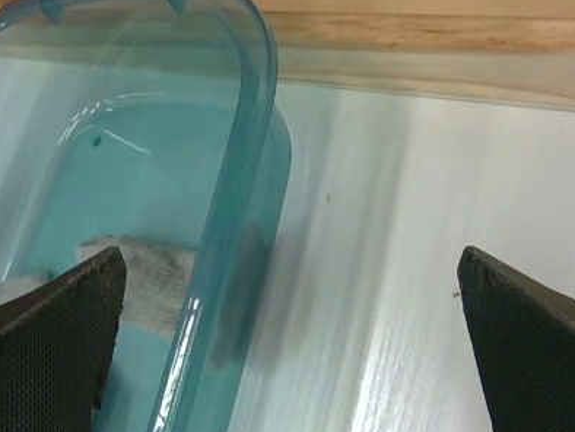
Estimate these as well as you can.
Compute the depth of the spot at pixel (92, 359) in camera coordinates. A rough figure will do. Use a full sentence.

The depth of the spot at pixel (92, 359) is 5 inches.

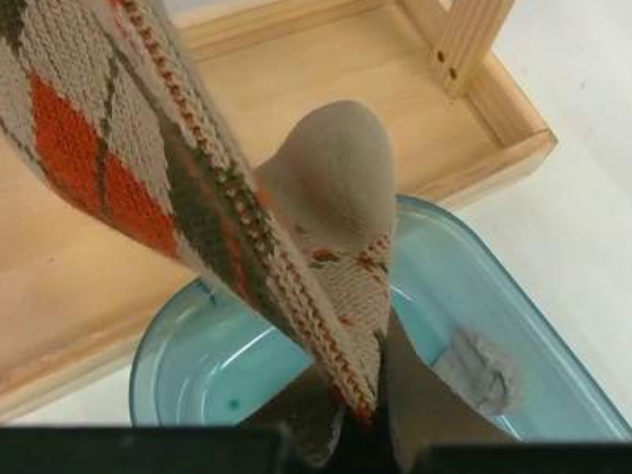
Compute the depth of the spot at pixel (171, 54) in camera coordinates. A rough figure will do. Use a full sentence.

The depth of the spot at pixel (171, 54) is 3 inches.

